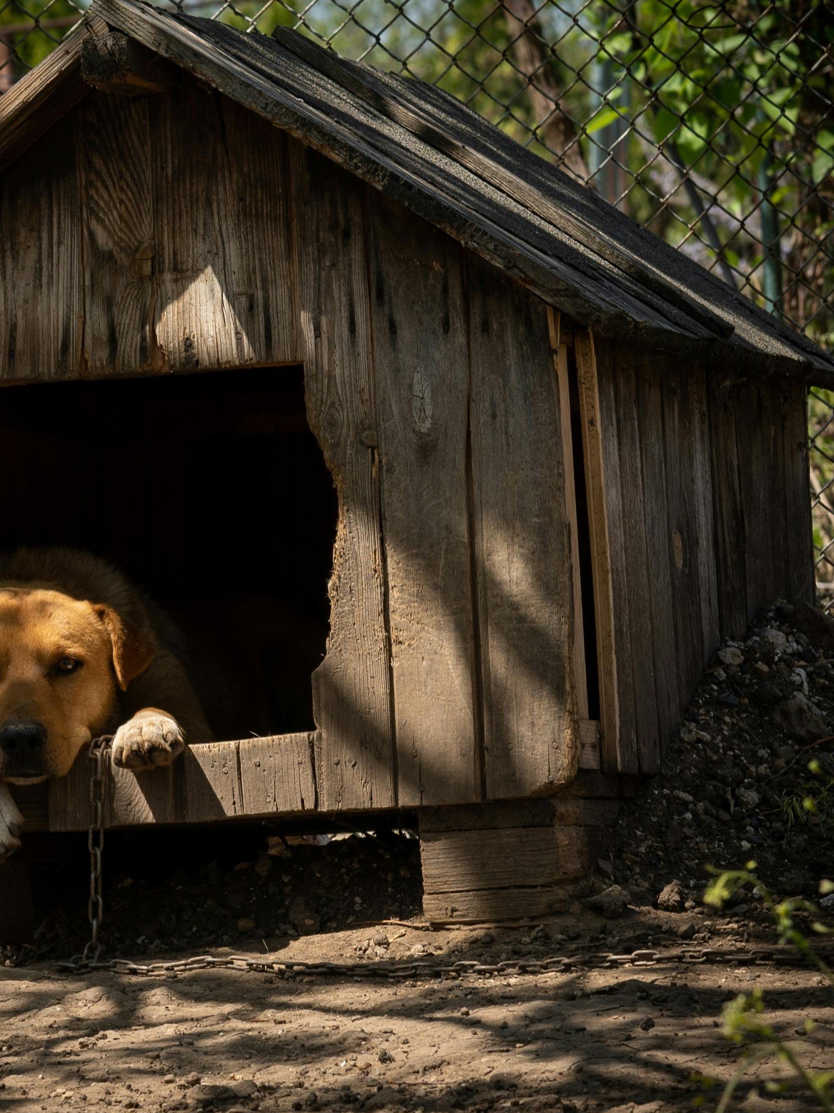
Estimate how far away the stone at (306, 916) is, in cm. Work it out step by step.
Edge pixels: (291, 903), (317, 933)
Real size ≈ 11.7 cm
Size in the image = sqrt((317 - 291)^2 + (933 - 903)^2) = 40 px
Focal length ≈ 1460 px
Distance = focal length * real size / size in the image = 1460 * 11.7 / 40 = 427.1 cm
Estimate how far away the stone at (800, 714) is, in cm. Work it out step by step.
Edge pixels: (782, 699), (823, 738)
Real size ≈ 17.5 cm
Size in the image = sqrt((823 - 782)^2 + (738 - 699)^2) = 57 px
Distance = focal length * real size / size in the image = 1460 * 17.5 / 57 = 448.2 cm
